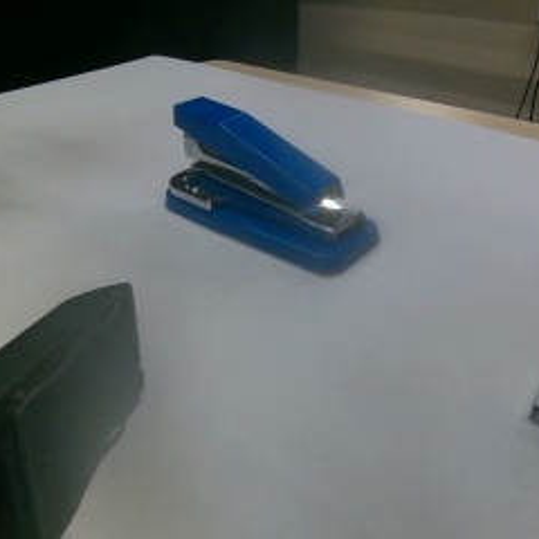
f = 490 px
<question>To grasp the blue stapler, what opening width is needed?
(1) 0.058 m
(2) 0.034 m</question>
<answer>(1)</answer>
<question>Depth of the blue stapler from the viewer?
(1) 0.270 m
(2) 0.123 m
(3) 0.056 m
(4) 0.591 m</question>
<answer>(1)</answer>
